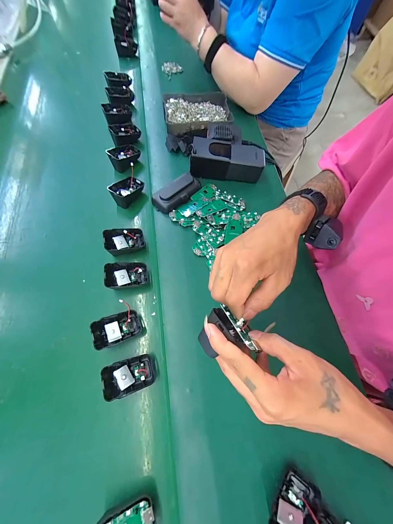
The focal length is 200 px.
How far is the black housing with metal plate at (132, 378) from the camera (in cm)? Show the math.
Opposite edges: (102, 386), (156, 368)
Real span: about 8.2 cm
Span in the image = sqrt((156 - 102)^2 + (386 - 368)^2) = 57 px
Distance from the camera = focal length * real span / span in the image = 200 * 8.2 / 57 = 28.8 cm
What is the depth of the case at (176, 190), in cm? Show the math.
Opposite edges: (155, 207), (198, 180)
Real span: about 10.8 cm
Span in the image = sqrt((198 - 155)^2 + (207 - 180)^2) = 51 px
Distance from the camera = focal length * real span / span in the image = 200 * 10.8 / 51 = 42.4 cm
